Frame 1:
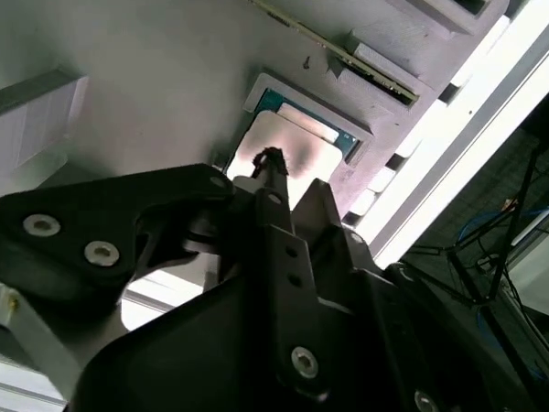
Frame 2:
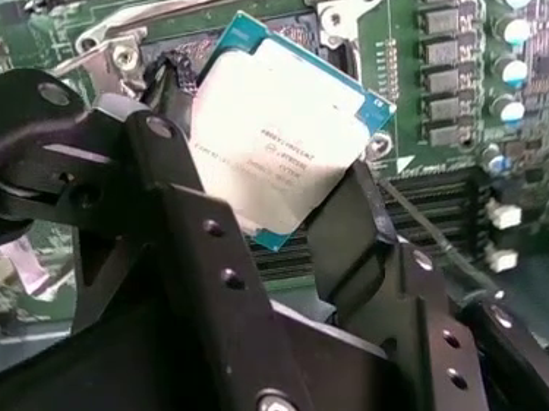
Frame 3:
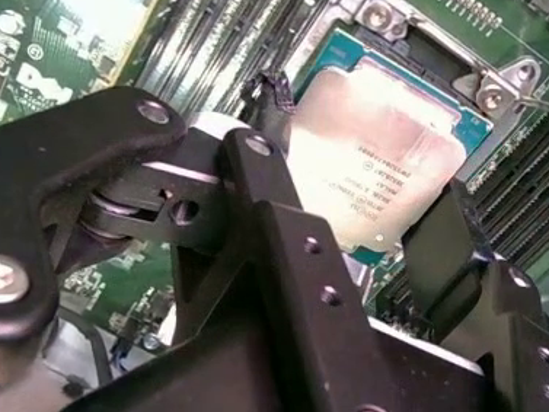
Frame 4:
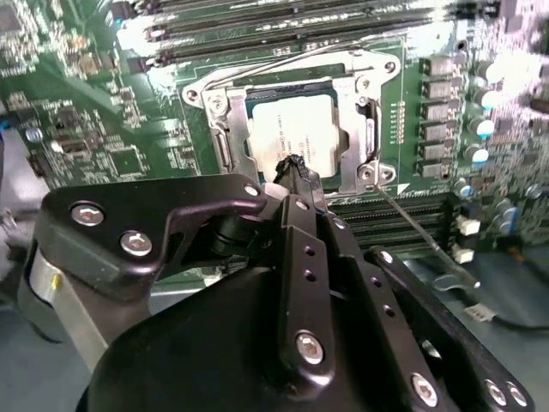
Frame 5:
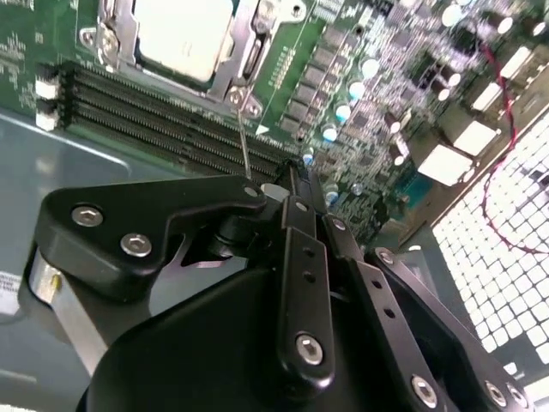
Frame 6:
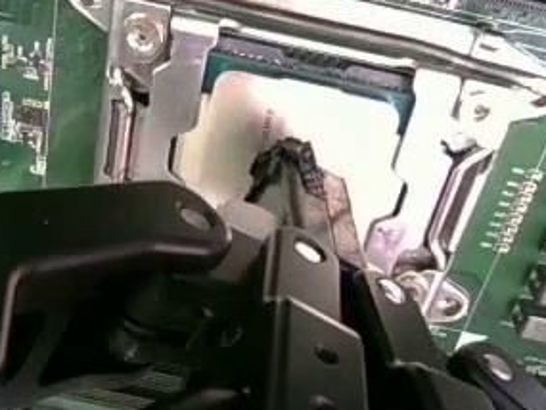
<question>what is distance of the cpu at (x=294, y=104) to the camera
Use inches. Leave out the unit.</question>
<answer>6.2</answer>
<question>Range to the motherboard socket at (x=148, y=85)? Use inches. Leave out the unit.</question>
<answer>6.4</answer>
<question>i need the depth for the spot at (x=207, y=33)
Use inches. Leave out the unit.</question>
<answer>6.0</answer>
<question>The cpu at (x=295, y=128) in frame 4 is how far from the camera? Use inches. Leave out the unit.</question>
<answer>6.5</answer>
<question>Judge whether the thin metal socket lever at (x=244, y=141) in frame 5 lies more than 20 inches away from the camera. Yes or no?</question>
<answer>No.</answer>
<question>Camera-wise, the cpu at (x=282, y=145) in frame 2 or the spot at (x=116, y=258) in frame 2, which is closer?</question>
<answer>spot at (x=116, y=258) in frame 2</answer>
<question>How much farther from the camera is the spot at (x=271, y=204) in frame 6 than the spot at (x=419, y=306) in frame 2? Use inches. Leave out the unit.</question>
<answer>1.9</answer>
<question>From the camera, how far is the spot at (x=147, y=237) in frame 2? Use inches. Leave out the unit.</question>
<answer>3.5</answer>
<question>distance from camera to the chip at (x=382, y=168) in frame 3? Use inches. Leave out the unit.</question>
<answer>5.5</answer>
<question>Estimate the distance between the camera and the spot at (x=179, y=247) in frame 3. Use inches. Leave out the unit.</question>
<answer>4.4</answer>
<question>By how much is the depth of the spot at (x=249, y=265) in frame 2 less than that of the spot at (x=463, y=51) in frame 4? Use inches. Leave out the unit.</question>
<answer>2.8</answer>
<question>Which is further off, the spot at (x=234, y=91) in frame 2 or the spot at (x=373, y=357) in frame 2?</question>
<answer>spot at (x=234, y=91) in frame 2</answer>
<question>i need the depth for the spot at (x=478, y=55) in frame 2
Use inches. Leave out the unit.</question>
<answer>8.0</answer>
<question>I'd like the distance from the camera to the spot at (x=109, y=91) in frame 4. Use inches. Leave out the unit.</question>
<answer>6.5</answer>
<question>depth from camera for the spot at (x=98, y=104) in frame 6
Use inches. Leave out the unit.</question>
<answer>6.6</answer>
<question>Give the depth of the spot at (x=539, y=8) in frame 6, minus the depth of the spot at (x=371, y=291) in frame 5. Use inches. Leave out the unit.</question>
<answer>2.5</answer>
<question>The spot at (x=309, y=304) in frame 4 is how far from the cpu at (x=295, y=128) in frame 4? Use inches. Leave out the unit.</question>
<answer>4.3</answer>
